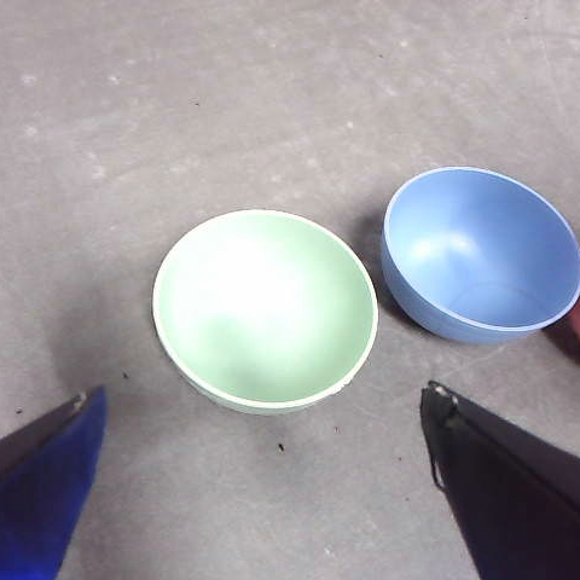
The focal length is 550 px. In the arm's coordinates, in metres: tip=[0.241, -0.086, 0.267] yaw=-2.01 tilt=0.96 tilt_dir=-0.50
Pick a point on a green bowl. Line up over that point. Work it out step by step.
Green bowl: pixel (265, 302)
Going straight down, the gripper lands at: (233, 565)
Offset right in the image ≈ 0.018 m
Offset up in the image ≈ 0.184 m
Image right, in the arm's axes = (cos(yaw), sin(yaw)) = (cos(-2.01), sin(-2.01)) = (-0.425, -0.905)
Image up, in the arm's axes = (-sin(yaw), cos(yaw)) = (0.905, -0.425)
Move = offset right × image right + offset up × image up = 0.018 × (-0.425, -0.905) + 0.184 × (0.905, -0.425) = (0.159, -0.094) m
Target = tip + move = (0.241, -0.086) + (0.159, -0.094) = (0.400, -0.180) m
Distance to move = √(0.159² + (-0.094)²) = 0.185 m
Already lined up (within 0.02 m)? 0.185 ≥ 0.02, so no
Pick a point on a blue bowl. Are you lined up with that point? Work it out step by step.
Blue bowl: pixel (482, 265)
Going straight down, the gripper lands at: (233, 565)
Offset right in the image ≈ 0.204 m
Offset up in the image ≈ 0.229 m
Image right, in the arm's axes = (cos(yaw), sin(yaw)) = (cos(-2.01), sin(-2.01)) = (-0.425, -0.905)
Image up, in the arm's axes = (-sin(yaw), cos(yaw)) = (0.905, -0.425)
Move = offset right × image right + offset up × image up = 0.204 × (-0.425, -0.905) + 0.229 × (0.905, -0.425) = (0.121, -0.282) m
Target = tip + move = (0.241, -0.086) + (0.121, -0.282) = (0.362, -0.368) m
Distance to move = √(0.121² + (-0.282)²) = 0.307 m
Lined up (within 0.02 m)? 0.307 ≥ 0.02, so no
